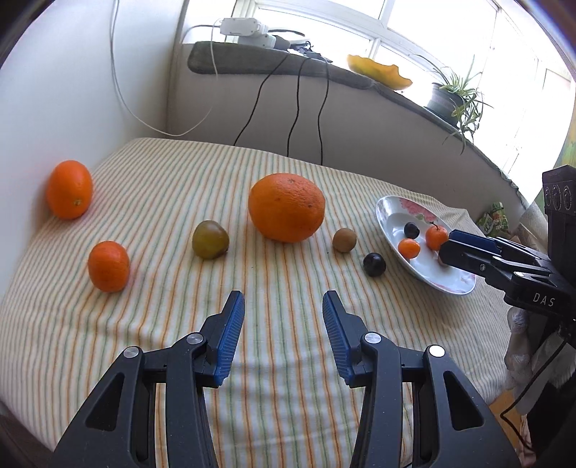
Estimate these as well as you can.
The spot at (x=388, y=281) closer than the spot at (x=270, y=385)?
No.
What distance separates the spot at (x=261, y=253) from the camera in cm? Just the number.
20.1
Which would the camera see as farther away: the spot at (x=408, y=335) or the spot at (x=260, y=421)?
spot at (x=408, y=335)
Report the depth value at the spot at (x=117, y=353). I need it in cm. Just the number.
9.9
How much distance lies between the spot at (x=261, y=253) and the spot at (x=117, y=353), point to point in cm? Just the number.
14.8
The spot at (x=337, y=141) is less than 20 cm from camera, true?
No.
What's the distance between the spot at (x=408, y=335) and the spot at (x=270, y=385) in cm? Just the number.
13.2
